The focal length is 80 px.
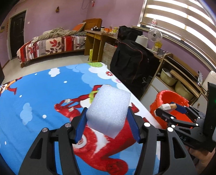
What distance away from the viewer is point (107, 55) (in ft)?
4.257

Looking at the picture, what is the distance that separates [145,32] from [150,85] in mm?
818

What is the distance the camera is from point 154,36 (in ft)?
2.138

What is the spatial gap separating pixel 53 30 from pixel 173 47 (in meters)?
3.150

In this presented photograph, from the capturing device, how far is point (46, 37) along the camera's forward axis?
1519mm

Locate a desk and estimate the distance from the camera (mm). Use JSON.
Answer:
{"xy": [97, 39], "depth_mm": 1392}

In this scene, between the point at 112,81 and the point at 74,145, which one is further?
the point at 112,81

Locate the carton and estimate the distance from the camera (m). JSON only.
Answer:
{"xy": [167, 107], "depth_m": 0.152}

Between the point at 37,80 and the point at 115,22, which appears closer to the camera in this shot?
the point at 37,80

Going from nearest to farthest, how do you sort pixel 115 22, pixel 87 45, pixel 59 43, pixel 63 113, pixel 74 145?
pixel 74 145
pixel 63 113
pixel 115 22
pixel 59 43
pixel 87 45

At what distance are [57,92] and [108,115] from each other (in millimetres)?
229

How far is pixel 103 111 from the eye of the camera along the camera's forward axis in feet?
0.320

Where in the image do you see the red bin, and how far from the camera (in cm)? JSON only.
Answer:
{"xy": [170, 98], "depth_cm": 34.2}

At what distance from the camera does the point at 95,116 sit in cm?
9.4

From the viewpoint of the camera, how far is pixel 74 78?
0.321m

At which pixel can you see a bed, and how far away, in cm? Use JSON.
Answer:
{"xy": [51, 45], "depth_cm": 142.7}

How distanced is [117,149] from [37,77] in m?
0.409

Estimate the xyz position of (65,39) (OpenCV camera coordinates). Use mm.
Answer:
(-994, -1169, 1550)

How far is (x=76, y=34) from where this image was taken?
6.556 ft

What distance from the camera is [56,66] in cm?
145.3

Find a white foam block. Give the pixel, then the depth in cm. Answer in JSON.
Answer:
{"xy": [109, 111], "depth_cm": 9.8}

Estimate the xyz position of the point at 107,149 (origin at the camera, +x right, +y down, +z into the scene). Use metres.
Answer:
(-0.001, 0.138, 0.150)
